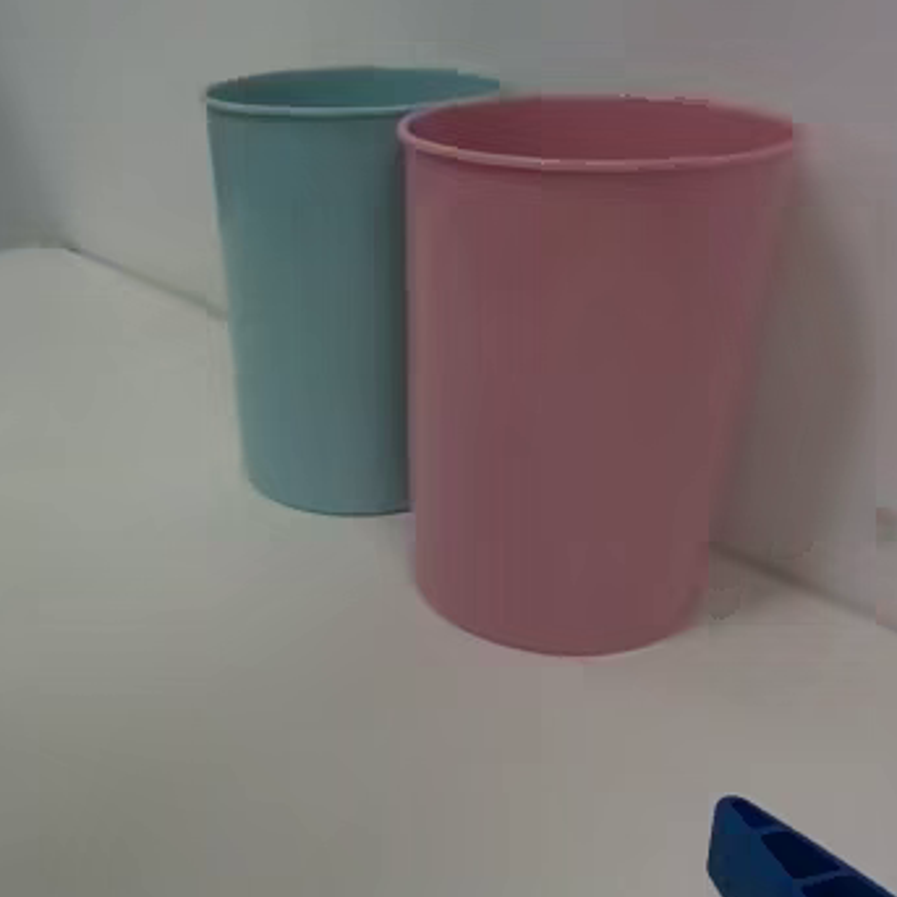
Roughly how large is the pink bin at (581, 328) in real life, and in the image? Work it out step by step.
Physical size ≈ 26.6 cm
Edge pixels: (597, 98), (597, 652)
Apparent size = 652 − 98 = 554 px
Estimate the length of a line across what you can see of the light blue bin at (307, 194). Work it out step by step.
Physical size ≈ 26.6 cm
Edge pixels: (353, 69), (353, 513)
Apparent size = 513 − 69 = 444 px
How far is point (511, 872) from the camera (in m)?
0.37
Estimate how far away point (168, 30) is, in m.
0.81
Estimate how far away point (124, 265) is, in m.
1.03
